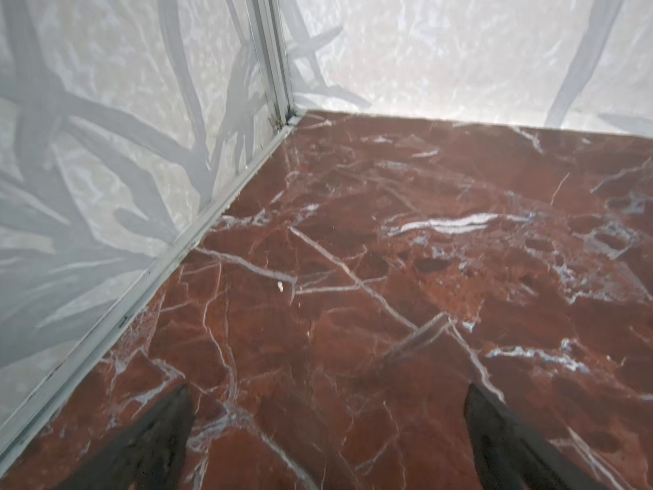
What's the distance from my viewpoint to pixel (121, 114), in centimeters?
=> 25.9 cm
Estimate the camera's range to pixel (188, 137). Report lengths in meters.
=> 0.330 m
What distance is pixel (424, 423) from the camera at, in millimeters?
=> 153 mm
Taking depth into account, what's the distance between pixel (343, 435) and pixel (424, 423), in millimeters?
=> 45 mm
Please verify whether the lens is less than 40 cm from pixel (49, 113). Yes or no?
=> Yes
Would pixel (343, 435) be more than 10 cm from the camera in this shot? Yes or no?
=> Yes
